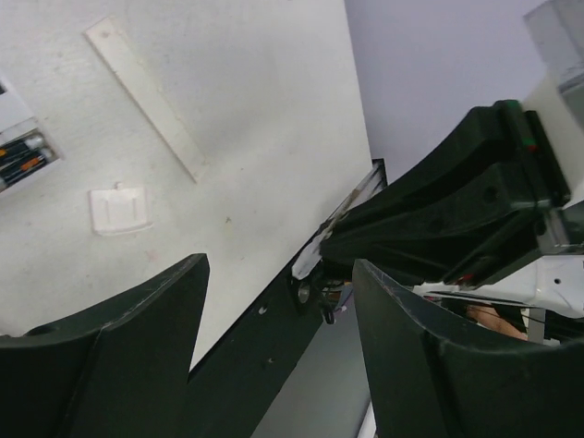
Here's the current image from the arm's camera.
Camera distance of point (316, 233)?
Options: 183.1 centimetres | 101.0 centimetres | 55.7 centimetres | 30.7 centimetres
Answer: 55.7 centimetres
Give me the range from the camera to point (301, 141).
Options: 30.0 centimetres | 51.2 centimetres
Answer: 51.2 centimetres
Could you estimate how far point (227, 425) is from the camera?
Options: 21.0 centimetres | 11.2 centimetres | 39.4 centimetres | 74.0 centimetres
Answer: 39.4 centimetres
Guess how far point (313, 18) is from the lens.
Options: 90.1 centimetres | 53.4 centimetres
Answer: 53.4 centimetres
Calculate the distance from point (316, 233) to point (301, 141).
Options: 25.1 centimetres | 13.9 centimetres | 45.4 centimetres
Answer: 13.9 centimetres
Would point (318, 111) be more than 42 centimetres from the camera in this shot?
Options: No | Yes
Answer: Yes
